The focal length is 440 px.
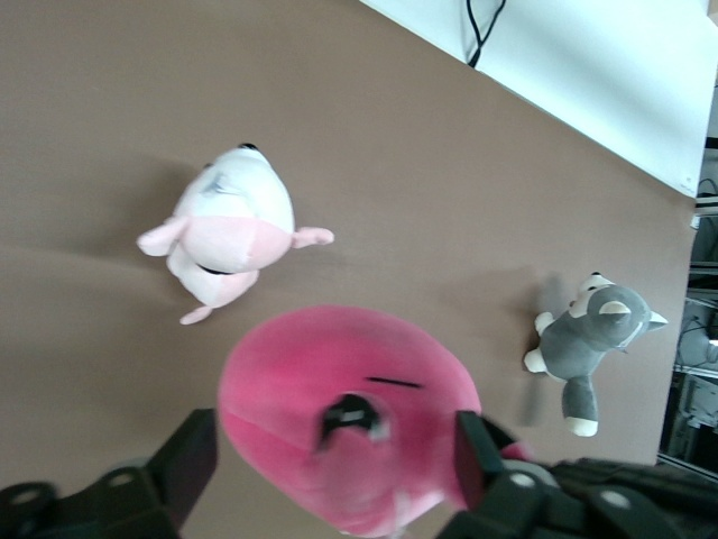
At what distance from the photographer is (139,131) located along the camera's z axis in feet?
1.501

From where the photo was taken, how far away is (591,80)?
83.7 cm

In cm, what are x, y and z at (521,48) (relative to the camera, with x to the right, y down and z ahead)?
(27.1, -38.5, 73.6)

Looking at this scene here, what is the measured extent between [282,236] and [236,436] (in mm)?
232

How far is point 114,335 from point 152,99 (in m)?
0.254

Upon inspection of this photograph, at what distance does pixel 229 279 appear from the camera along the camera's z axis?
0.436 metres

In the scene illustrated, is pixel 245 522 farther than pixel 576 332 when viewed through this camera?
No

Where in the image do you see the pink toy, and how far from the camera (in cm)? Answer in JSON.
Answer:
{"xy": [337, 371], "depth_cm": 17.2}

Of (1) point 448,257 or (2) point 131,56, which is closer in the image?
(2) point 131,56

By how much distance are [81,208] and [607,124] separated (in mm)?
923

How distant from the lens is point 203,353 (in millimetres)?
503

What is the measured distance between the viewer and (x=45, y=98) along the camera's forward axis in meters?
0.416

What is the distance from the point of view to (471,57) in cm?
68.4

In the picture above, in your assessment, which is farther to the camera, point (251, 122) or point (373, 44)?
point (373, 44)

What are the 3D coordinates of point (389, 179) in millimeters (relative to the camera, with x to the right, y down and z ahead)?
(39, -135, 618)

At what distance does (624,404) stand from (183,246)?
999 mm

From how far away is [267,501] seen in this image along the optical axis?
552 millimetres

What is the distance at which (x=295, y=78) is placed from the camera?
1.773 feet
